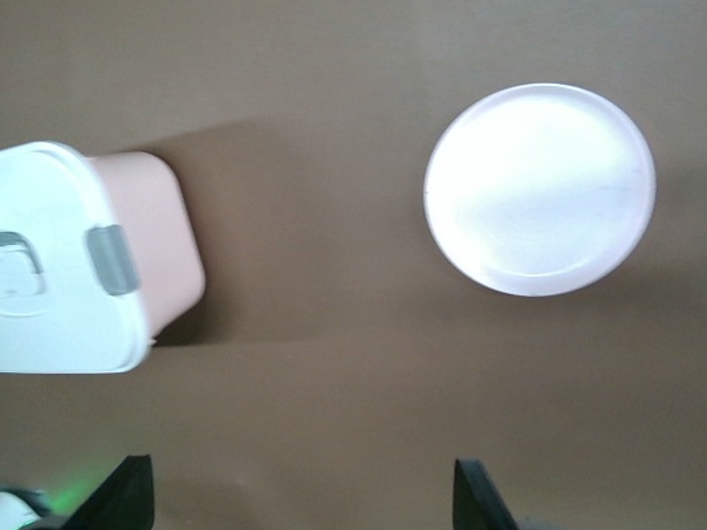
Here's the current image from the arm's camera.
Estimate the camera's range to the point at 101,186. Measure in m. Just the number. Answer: 0.467
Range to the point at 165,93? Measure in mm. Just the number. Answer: 575
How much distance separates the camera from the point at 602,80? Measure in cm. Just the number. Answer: 41.8
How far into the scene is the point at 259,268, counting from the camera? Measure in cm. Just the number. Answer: 60.1
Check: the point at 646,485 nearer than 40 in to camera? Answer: Yes
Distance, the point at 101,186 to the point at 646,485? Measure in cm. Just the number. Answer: 59.9
